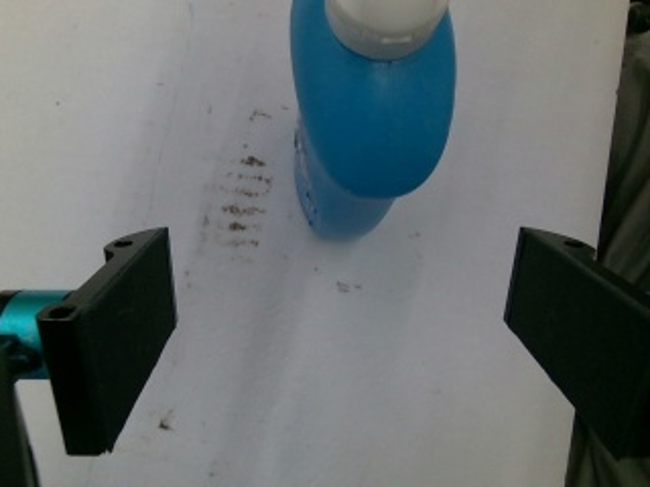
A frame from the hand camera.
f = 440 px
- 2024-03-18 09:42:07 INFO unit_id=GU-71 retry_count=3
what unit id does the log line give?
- it's GU-71
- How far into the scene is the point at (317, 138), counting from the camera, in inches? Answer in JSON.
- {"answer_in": 5.6}
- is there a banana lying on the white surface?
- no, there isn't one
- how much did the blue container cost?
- i can't tell its price from a photo.
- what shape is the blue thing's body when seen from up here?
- it looks like a rounded, elongated oval.
